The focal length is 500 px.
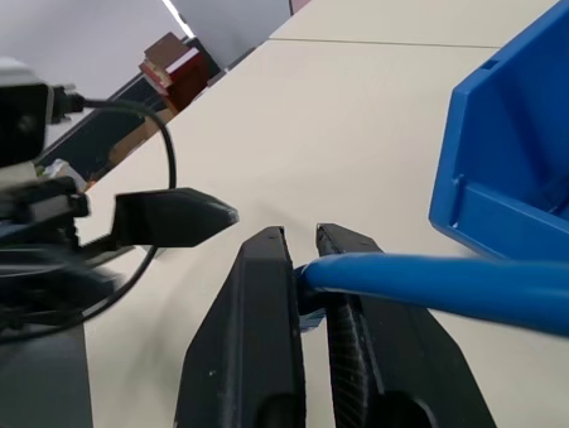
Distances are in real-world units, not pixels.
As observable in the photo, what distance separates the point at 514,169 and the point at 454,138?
0.099 feet

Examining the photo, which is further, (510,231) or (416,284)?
(510,231)

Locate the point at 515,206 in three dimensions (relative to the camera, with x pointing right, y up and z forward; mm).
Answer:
(75, 2, 168)

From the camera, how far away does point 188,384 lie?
0.207 ft

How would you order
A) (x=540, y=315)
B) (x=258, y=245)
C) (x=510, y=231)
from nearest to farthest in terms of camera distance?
(x=540, y=315) < (x=258, y=245) < (x=510, y=231)

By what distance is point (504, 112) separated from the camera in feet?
0.620

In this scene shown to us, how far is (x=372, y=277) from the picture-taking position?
0.063 m

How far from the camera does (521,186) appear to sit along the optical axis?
0.661 feet

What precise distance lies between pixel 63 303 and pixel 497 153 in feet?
0.539

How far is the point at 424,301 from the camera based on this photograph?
0.187 ft

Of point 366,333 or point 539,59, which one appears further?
point 539,59

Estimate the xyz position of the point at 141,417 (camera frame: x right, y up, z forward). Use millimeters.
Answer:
(-81, -116, 281)

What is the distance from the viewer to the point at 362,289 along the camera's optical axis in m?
0.065

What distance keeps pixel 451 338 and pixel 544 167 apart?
0.529 feet

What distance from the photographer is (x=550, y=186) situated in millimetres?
208

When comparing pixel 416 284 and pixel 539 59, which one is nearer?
pixel 416 284

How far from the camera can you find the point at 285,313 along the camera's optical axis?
0.069 meters

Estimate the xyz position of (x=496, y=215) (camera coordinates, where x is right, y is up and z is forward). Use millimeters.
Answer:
(72, -1, 175)

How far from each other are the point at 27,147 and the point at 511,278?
22.0 centimetres

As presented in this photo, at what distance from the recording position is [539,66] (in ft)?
0.624

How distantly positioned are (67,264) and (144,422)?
0.520 feet

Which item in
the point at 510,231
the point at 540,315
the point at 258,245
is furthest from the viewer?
the point at 510,231

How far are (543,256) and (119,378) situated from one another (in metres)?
0.261
